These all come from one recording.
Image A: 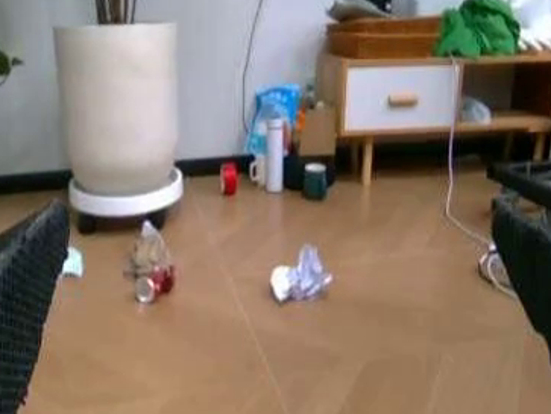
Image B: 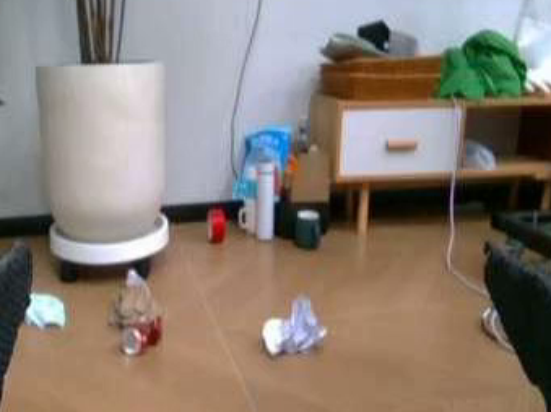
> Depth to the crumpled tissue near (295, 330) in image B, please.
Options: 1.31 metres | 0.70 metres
1.31 metres
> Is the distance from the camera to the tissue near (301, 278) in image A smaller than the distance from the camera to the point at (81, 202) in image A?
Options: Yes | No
Yes
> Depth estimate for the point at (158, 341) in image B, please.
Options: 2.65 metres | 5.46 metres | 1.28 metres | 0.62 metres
1.28 metres
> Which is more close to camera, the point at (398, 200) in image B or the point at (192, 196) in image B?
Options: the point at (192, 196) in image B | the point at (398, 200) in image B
the point at (192, 196) in image B
